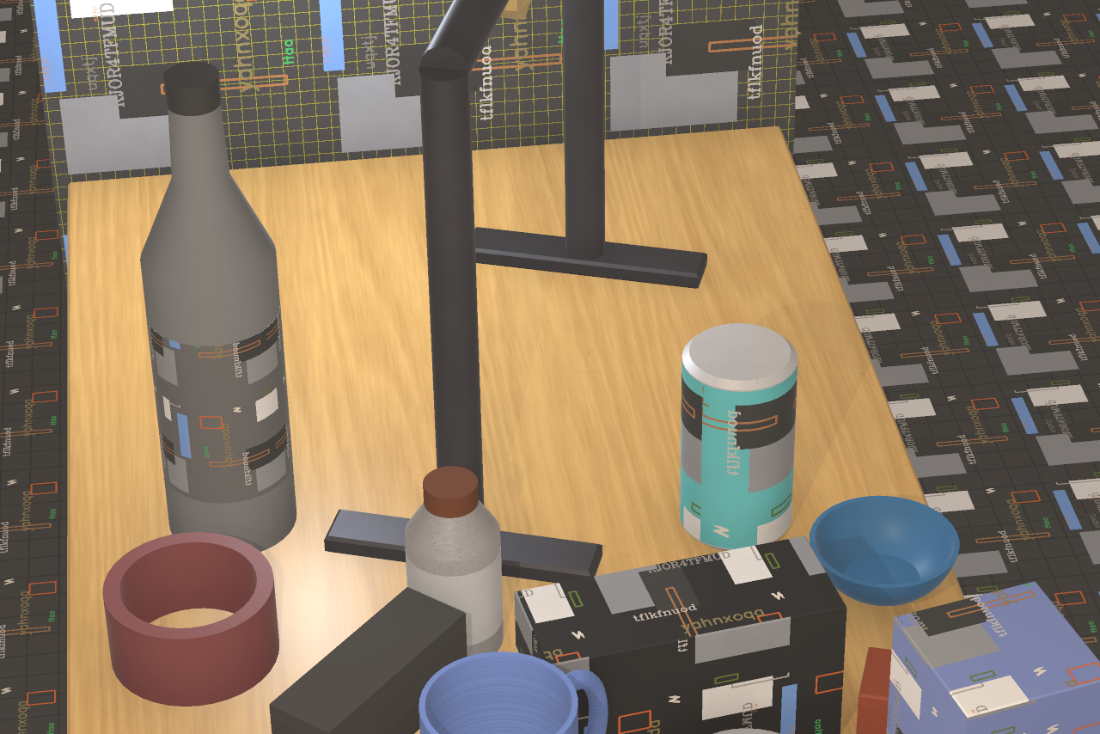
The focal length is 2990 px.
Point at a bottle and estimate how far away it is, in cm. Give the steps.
Pixel: (216, 334)
Opposite edges: (146, 313), (279, 302)
Size in the image = √((279 − 146)² + (313 − 302)²) = 133 px
True size ≈ 7.5 cm
Depth = focal length × true size / size in the image = 2990 × 7.5 / 133 = 168.6 cm
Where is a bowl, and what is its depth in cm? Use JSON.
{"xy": [884, 548], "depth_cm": 174.2}
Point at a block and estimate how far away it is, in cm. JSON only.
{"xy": [375, 672], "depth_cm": 158.8}
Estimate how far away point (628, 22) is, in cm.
209.4
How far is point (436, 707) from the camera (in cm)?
150.4
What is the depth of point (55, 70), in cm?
205.7
